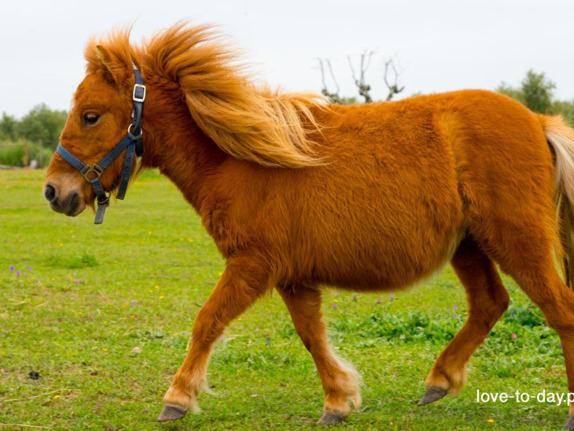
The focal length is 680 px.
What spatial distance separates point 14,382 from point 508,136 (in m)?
3.90

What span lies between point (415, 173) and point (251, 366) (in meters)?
2.35

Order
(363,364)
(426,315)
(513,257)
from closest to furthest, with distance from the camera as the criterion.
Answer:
(513,257), (363,364), (426,315)

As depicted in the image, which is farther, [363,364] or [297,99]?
[363,364]

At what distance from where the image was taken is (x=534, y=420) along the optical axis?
13.8 ft

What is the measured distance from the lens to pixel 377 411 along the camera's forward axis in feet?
14.8

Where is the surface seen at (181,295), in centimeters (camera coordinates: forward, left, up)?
(822, 129, -97)

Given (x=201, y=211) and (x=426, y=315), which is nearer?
(x=201, y=211)

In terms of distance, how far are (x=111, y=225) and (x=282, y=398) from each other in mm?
10467

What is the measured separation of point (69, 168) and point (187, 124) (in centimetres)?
79

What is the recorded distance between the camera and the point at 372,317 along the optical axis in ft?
22.2

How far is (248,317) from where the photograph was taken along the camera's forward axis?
7254 millimetres

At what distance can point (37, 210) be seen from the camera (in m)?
17.2

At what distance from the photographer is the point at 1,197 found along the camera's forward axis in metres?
20.2

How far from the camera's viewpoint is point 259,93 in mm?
4543

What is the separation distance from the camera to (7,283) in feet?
27.8

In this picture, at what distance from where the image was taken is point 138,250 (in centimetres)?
1150

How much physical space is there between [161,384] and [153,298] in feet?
9.96

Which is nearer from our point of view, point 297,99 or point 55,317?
point 297,99

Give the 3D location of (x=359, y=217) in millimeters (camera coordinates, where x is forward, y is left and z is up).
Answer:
(4101, -440, -14)

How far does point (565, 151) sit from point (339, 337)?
2867mm

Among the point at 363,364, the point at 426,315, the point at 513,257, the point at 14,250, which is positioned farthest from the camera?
the point at 14,250

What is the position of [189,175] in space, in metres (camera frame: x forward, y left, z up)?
(4.34, 0.63, 0.26)
